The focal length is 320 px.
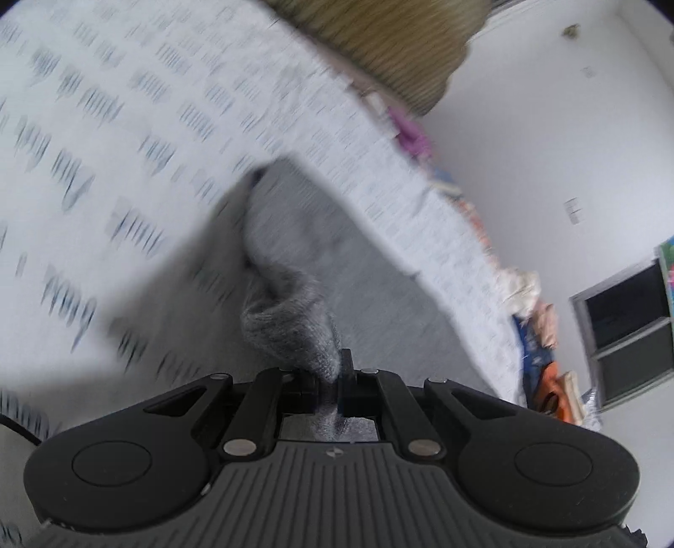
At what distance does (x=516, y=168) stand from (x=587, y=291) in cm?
105.9

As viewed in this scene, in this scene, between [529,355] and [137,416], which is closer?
[137,416]

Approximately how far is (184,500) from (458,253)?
2.695ft

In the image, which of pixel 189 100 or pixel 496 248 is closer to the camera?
pixel 189 100

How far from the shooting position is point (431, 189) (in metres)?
0.805

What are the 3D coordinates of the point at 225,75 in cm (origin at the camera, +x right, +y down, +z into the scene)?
(-12.9, -24.8, 30.0)

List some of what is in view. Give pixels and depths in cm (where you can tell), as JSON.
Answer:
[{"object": "bed", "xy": [127, 127], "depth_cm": 17.5}, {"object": "grey knit garment", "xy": [295, 270]}]

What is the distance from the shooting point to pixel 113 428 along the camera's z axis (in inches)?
2.21

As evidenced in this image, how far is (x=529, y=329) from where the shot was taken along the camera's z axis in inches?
41.62

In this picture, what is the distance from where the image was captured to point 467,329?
0.602 meters

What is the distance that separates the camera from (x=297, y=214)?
11.54 inches

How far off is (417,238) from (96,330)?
53.1 centimetres

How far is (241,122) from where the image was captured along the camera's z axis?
291mm

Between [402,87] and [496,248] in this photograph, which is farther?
[496,248]

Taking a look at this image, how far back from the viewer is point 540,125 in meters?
1.663

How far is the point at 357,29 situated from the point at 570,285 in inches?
83.39

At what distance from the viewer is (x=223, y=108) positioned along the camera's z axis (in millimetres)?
274

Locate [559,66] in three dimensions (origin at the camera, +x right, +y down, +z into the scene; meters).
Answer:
(1.667, -1.598, 1.420)
